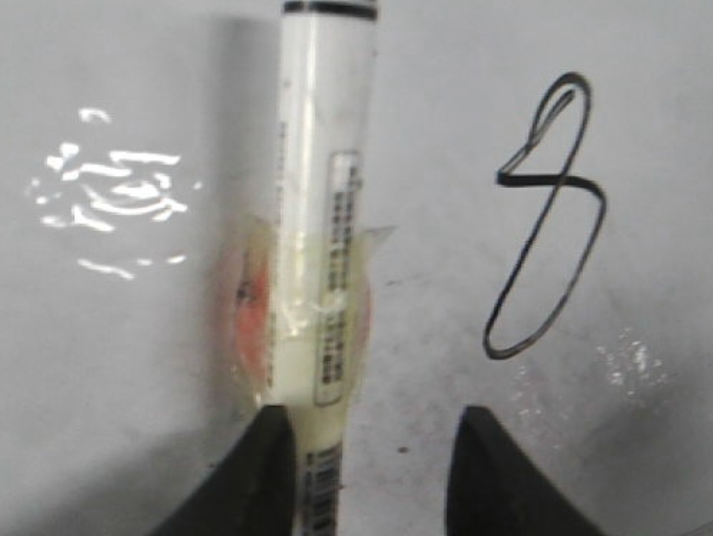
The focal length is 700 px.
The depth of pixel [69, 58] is 11 cm.
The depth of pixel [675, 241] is 23 cm.
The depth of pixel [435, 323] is 18 cm.
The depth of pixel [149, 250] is 13 cm.
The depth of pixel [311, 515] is 13 cm.
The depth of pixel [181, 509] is 8 cm.
